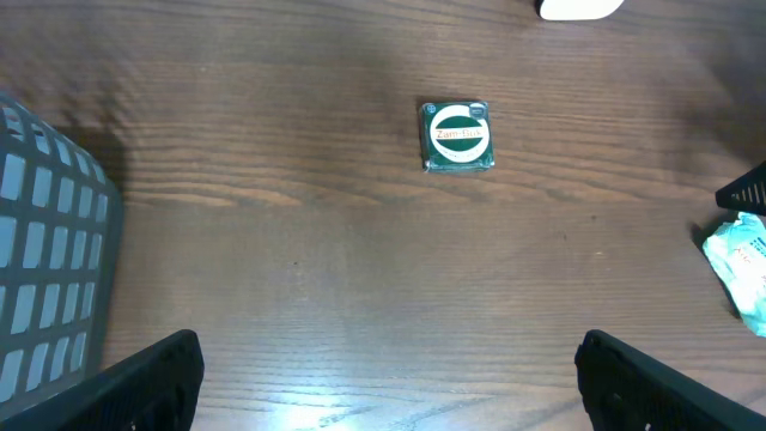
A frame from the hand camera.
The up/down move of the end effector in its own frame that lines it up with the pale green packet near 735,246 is 11.4 cm down.
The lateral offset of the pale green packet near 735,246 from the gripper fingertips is 33.2 cm to the right.
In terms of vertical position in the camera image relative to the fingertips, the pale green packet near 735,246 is further up.
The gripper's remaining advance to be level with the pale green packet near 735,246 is 24.6 cm.
